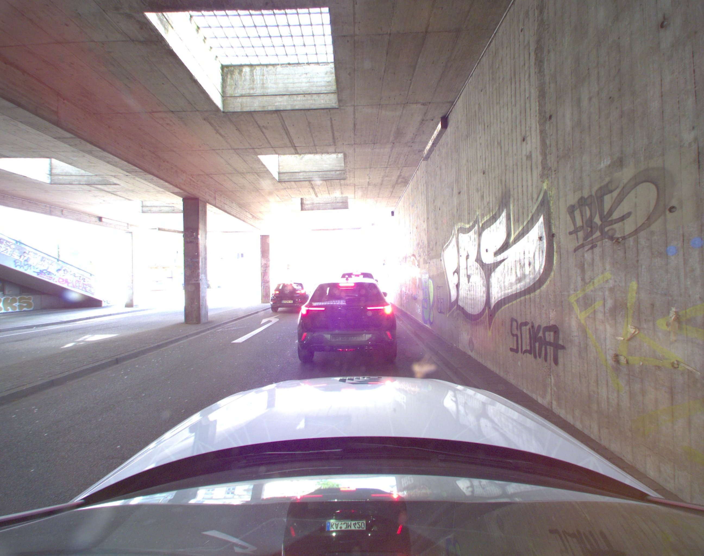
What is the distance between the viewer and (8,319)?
433 inches

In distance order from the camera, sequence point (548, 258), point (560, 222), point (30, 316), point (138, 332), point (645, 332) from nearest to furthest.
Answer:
1. point (645, 332)
2. point (560, 222)
3. point (548, 258)
4. point (138, 332)
5. point (30, 316)

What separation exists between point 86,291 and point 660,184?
845 inches

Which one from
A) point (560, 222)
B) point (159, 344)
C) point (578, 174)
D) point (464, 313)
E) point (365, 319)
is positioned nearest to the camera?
point (578, 174)

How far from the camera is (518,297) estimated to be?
3.32m

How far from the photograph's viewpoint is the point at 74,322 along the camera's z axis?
10811 mm

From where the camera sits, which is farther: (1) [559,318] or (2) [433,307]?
(2) [433,307]

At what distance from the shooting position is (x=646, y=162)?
1854 mm

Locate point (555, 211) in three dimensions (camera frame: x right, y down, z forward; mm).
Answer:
(2022, -652, 2685)

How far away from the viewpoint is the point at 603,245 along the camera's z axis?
2.18 m

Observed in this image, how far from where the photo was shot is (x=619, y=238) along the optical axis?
2.05 metres

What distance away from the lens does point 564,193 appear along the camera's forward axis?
257 cm

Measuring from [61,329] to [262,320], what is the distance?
6.57 metres

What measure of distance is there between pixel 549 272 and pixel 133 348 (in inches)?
294

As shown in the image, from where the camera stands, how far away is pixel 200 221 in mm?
8606

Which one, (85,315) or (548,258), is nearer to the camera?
(548,258)

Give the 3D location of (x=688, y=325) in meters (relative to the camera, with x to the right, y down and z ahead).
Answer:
(2.06, 0.30, 1.64)

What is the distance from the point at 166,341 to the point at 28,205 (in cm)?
1083

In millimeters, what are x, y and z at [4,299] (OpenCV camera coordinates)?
(-16848, 1088, 12588)

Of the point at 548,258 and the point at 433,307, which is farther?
the point at 433,307

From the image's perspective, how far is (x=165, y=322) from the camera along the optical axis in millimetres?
9465

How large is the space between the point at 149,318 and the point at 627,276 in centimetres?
1425

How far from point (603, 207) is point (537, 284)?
1032mm
